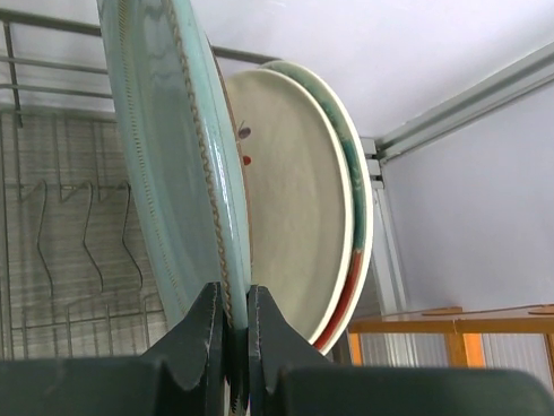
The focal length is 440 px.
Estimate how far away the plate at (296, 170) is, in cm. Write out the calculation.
Physical size: about 16.7 cm
Opposite edges: (280, 74), (316, 339)
Size in the image = sqrt((316 - 280)^2 + (339 - 74)^2) = 267 px
Depth = focal length * physical size / size in the image = 440 * 16.7 / 267 = 27.5 cm
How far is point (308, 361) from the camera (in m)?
0.083
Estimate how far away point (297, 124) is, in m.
0.272
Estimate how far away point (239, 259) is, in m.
0.113
